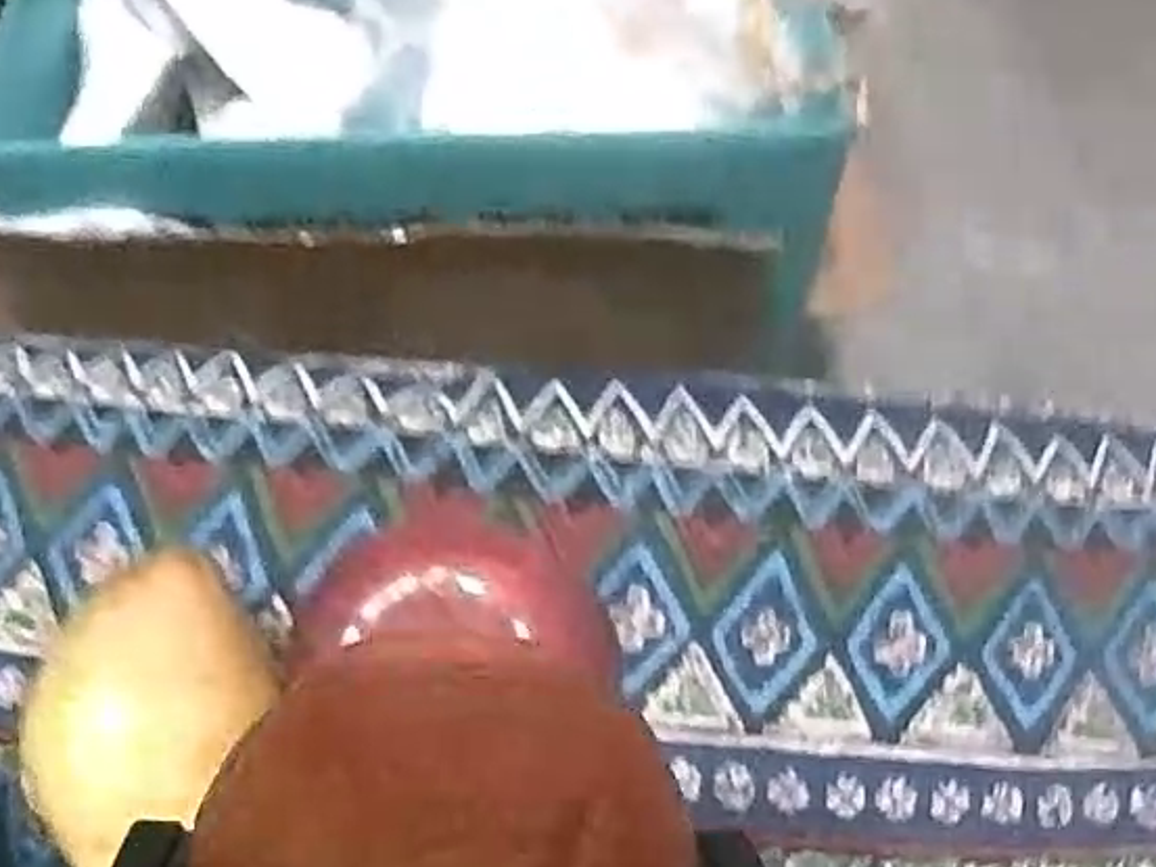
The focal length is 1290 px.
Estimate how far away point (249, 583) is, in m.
0.34
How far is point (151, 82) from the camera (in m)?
0.54
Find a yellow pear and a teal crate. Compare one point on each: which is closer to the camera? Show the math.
Yellow pear: pixel (141, 713), depth ≈ 26.3 cm
Teal crate: pixel (408, 176), depth ≈ 47.2 cm
Depths: 26.3 < 47.2
Closer to the camera: yellow pear
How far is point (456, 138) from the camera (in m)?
0.45
